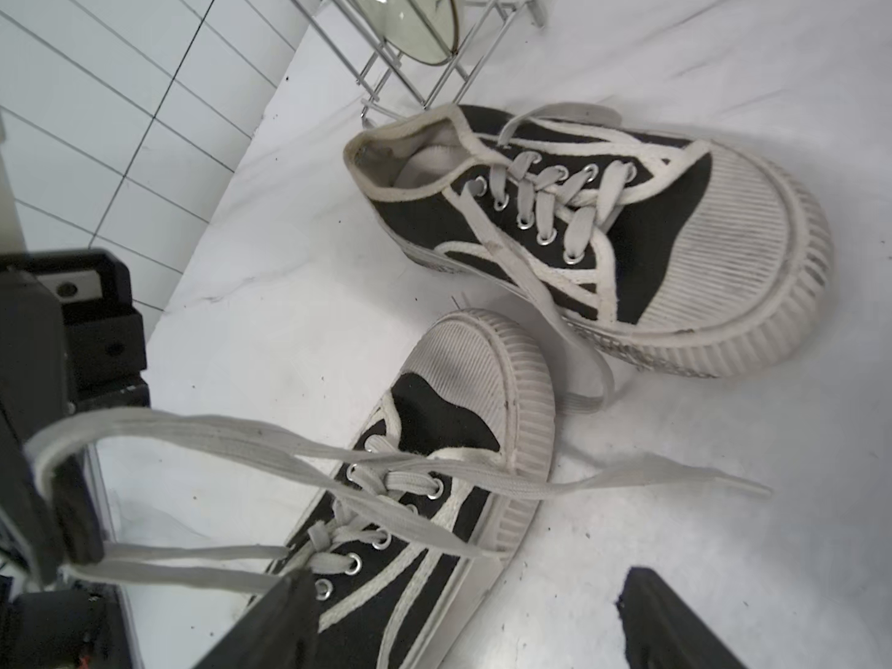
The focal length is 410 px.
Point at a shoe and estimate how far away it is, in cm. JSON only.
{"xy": [672, 241], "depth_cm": 16.2}
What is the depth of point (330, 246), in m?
0.381
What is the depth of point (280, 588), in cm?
8.3
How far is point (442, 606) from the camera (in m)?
0.167
